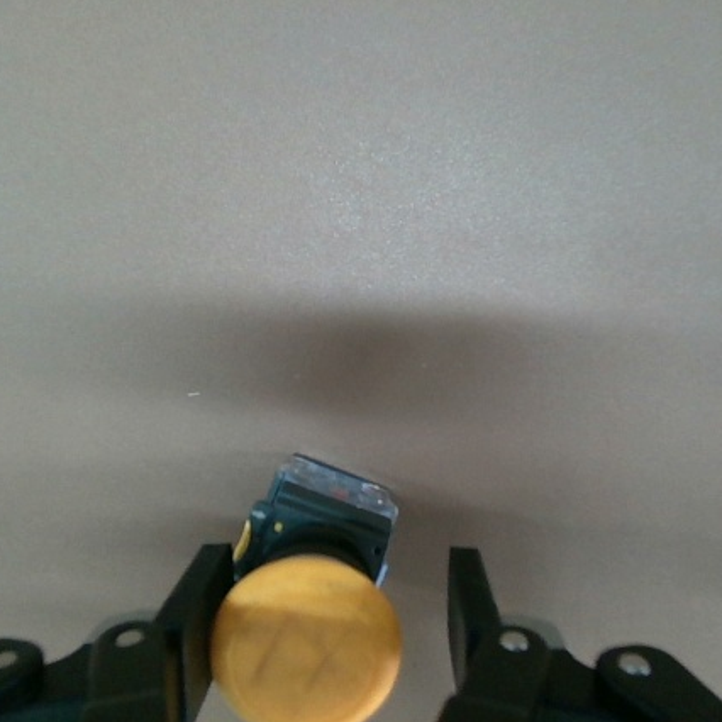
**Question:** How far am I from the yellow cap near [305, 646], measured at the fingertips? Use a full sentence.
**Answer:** The Euclidean distance from the gripper fingertips to the yellow cap near [305, 646] is 4.2cm.

